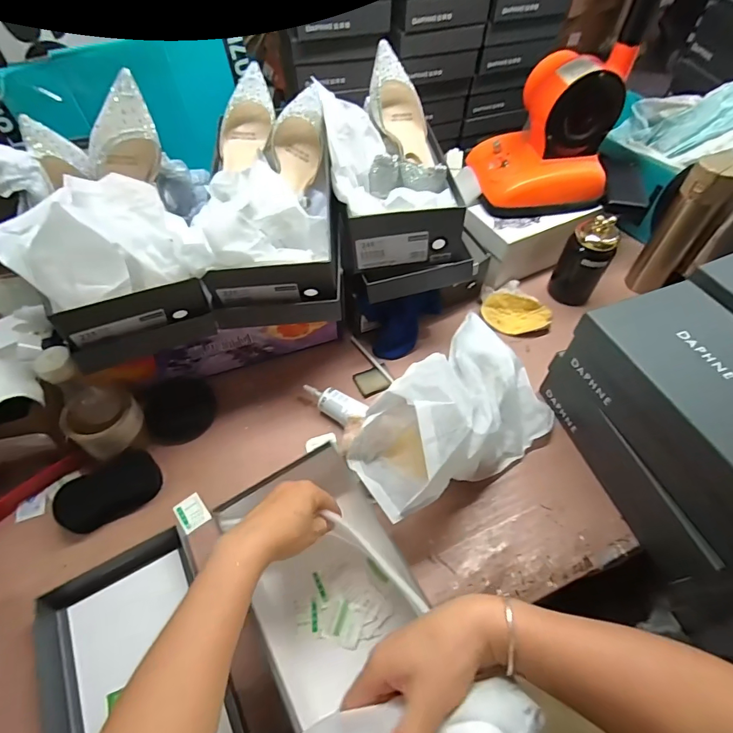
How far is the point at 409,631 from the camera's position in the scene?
0.33 metres

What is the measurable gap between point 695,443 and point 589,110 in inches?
21.19

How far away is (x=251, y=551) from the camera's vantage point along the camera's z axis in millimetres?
360

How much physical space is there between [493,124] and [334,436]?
874 mm

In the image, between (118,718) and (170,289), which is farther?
(170,289)

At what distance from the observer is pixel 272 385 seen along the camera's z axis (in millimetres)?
679

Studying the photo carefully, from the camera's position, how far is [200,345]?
24.54 inches

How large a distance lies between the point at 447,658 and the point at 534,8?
1.08m

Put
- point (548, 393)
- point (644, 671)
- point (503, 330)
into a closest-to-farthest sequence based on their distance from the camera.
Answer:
point (644, 671), point (548, 393), point (503, 330)

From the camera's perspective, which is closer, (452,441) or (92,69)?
(452,441)

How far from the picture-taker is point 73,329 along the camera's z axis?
0.48 m

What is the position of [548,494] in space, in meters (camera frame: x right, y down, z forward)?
(0.245, 0.173, 0.577)

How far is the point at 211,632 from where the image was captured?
309 millimetres

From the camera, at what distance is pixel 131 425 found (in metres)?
0.59

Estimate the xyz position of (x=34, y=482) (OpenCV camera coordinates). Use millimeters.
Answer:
(-450, 158, 580)

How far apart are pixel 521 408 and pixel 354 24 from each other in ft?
2.46

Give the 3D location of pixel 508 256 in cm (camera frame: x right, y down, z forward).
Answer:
(24.8, -19.3, 74.7)

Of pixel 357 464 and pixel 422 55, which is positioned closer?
pixel 357 464

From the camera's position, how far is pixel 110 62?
59.4 centimetres

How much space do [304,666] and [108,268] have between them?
46.3 cm

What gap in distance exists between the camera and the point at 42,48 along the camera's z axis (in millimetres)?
560

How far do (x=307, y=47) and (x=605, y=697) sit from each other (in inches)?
39.44

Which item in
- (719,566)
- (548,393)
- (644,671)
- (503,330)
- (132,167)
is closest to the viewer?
(644,671)
